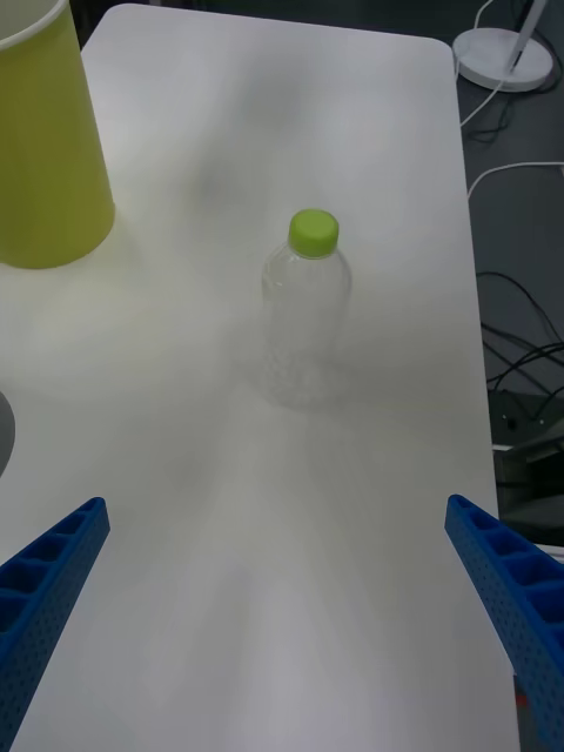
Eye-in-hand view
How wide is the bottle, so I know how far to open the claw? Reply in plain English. I'd estimate 62 mm.
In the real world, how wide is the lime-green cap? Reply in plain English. Just about 30 mm.
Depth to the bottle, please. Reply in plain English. Maybe 311 mm.
